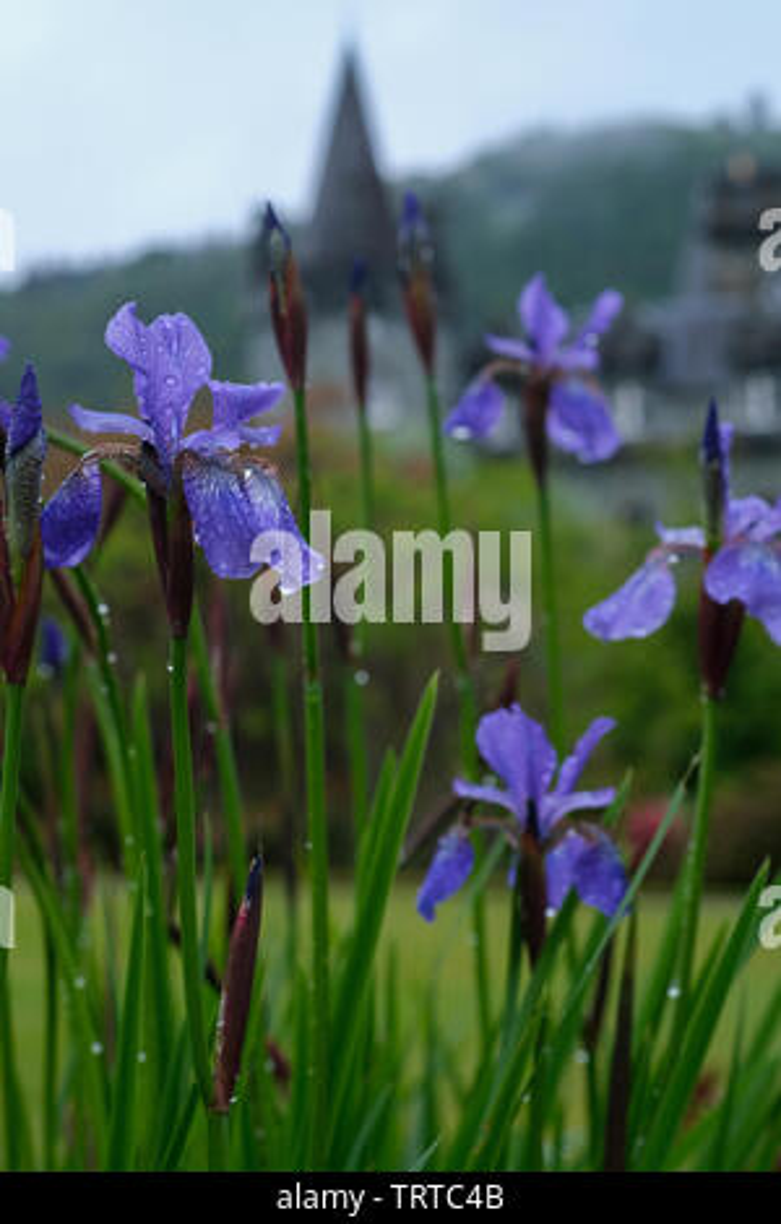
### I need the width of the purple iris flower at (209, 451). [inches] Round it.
3

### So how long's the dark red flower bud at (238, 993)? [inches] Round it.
3

